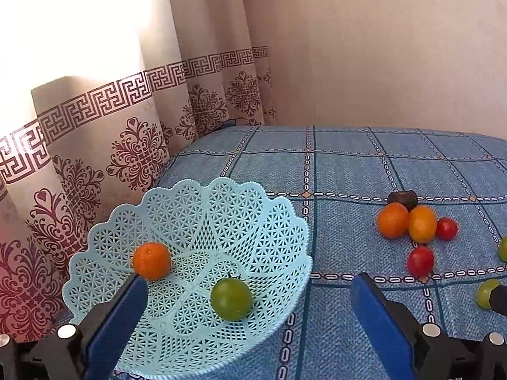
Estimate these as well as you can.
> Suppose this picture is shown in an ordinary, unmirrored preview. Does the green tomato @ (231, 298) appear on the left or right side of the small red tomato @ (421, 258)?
left
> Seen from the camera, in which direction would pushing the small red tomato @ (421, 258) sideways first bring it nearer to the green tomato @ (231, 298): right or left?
left
